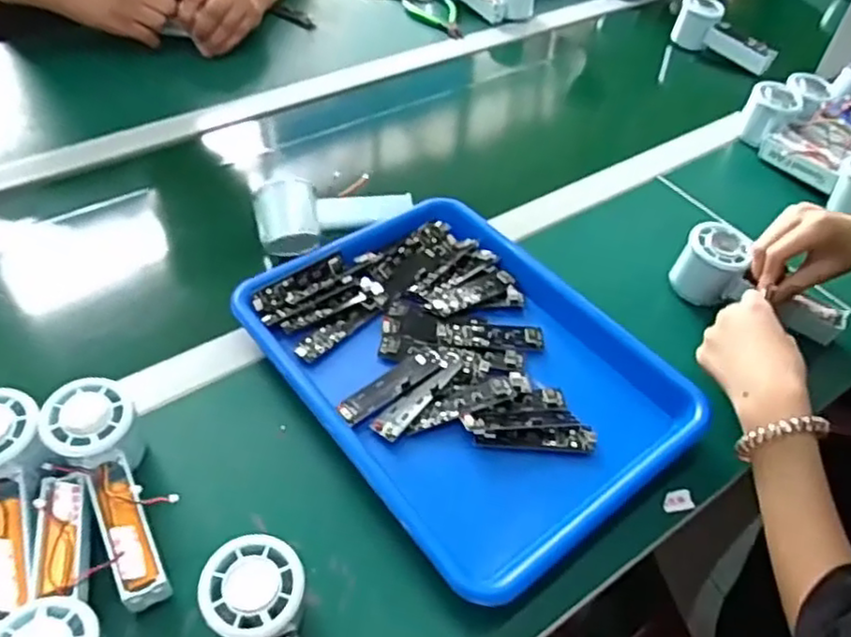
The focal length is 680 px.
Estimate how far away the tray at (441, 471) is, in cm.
56.2
